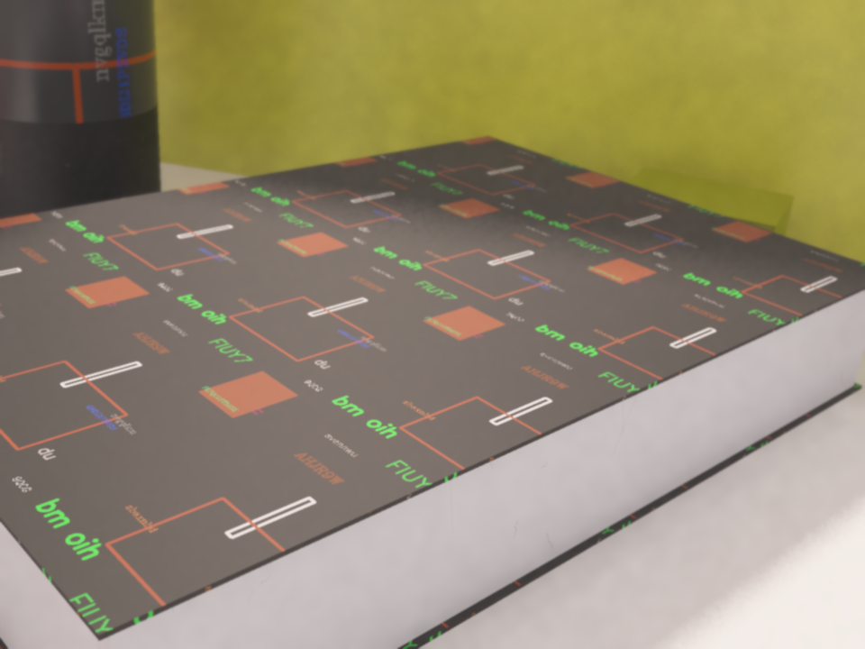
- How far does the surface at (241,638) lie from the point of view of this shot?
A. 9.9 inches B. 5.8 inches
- B.
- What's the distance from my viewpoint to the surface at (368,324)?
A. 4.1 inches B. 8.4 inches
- B.
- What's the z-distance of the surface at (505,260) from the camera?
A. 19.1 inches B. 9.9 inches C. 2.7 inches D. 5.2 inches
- B.
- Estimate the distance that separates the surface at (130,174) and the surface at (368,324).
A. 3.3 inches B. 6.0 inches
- B.
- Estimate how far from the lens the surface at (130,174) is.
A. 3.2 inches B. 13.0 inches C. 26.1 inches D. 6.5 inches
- B.
